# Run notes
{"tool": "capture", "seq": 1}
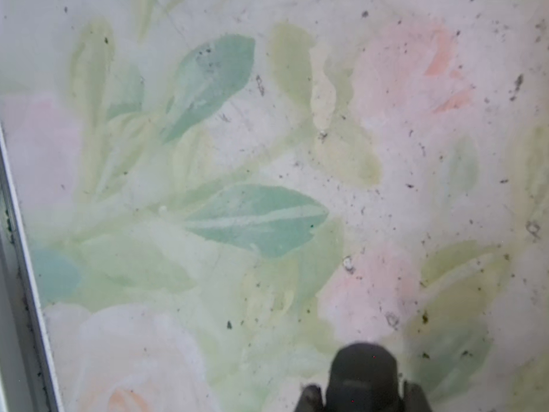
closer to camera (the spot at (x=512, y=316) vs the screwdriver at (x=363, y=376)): The screwdriver at (x=363, y=376)
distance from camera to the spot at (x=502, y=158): 13 cm
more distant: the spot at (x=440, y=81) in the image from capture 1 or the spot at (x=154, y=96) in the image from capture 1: The spot at (x=154, y=96) in the image from capture 1
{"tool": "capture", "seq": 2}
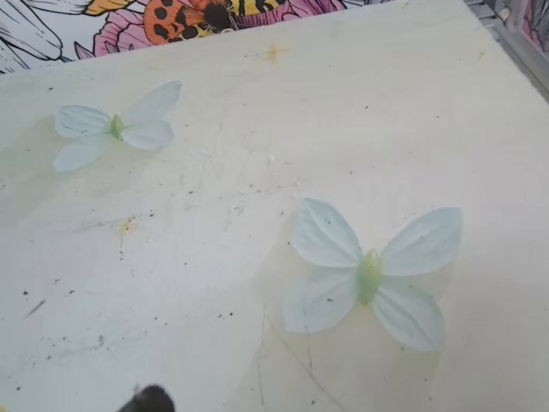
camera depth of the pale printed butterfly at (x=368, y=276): 21 cm
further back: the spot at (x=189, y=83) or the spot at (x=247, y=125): The spot at (x=189, y=83)
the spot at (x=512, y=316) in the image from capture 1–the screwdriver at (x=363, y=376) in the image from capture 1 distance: 9 cm
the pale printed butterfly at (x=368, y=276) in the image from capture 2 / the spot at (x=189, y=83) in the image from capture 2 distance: 23 cm
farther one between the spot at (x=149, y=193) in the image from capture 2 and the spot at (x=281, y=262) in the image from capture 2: The spot at (x=149, y=193) in the image from capture 2
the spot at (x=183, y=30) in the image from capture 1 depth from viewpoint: 16 cm
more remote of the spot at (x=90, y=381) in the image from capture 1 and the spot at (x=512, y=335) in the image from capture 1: The spot at (x=90, y=381) in the image from capture 1
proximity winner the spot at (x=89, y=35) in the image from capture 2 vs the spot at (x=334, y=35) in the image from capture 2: The spot at (x=334, y=35) in the image from capture 2
